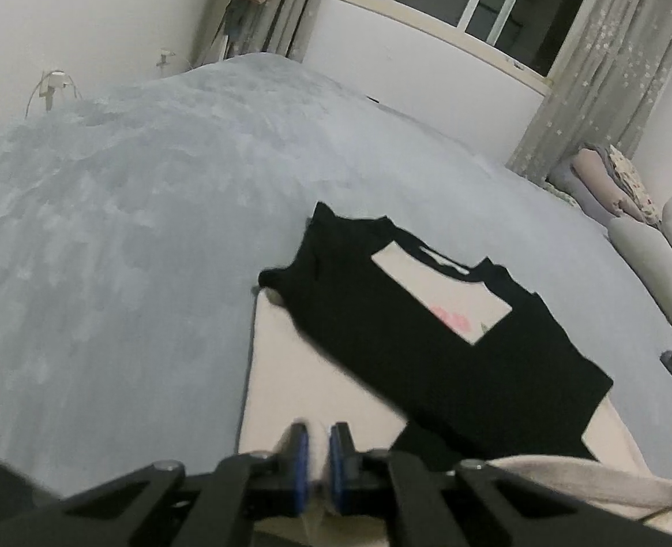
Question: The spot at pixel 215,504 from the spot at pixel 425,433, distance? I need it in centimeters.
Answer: 20.2

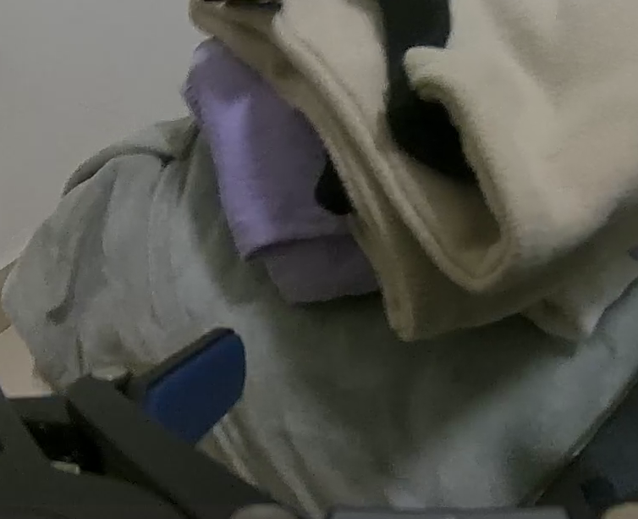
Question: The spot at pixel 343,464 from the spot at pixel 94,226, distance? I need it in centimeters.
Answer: 17.0

